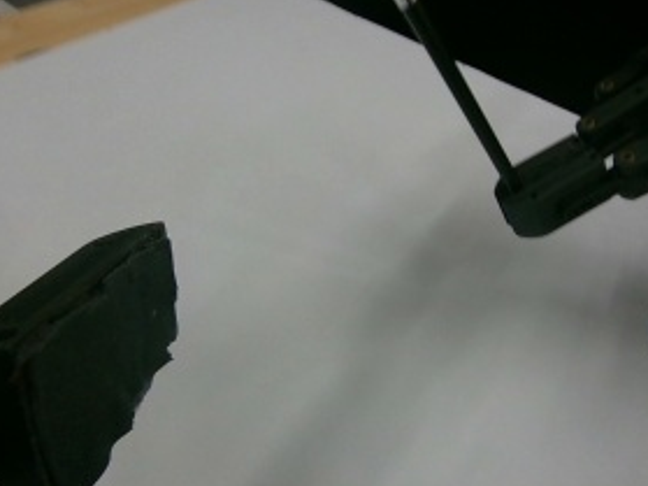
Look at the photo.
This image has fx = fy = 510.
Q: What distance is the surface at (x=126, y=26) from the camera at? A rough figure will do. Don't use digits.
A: seventeen inches
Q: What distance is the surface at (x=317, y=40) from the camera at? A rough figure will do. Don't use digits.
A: eighteen inches
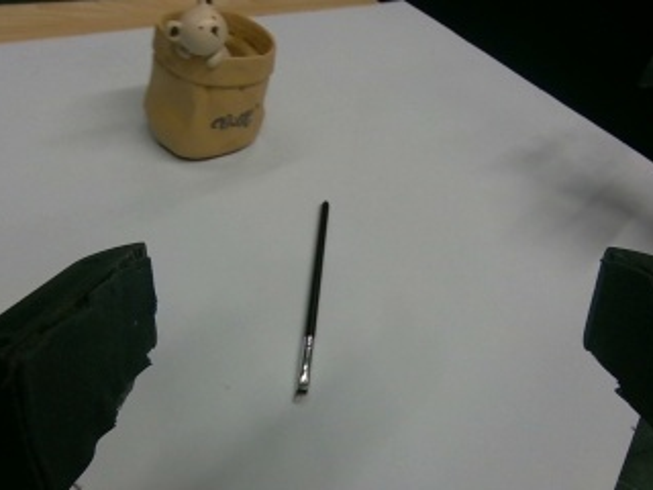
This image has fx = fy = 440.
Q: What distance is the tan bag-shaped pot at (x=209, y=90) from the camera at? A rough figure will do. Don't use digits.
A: eleven inches
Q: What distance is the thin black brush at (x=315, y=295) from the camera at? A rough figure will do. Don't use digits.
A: ten inches
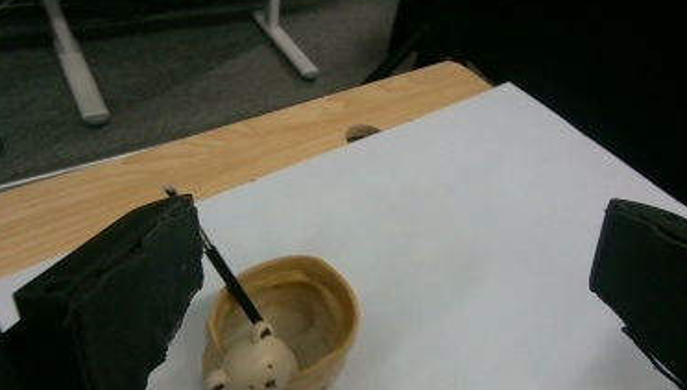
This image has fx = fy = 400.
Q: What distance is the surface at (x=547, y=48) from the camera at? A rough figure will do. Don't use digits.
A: forty-seven inches
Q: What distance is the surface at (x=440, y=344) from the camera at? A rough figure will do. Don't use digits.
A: eleven inches
